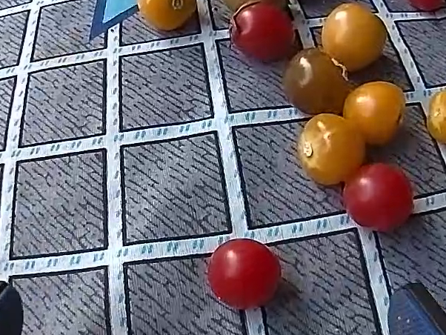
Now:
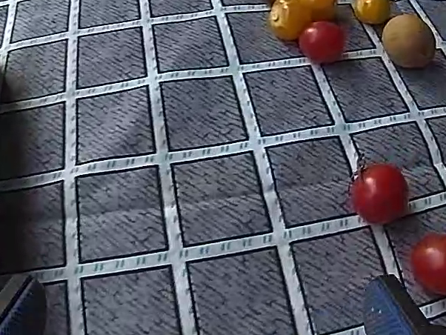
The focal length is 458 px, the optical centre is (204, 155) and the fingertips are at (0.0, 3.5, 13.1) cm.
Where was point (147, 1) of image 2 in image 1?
[117, 100]
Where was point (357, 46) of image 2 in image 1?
[428, 186]
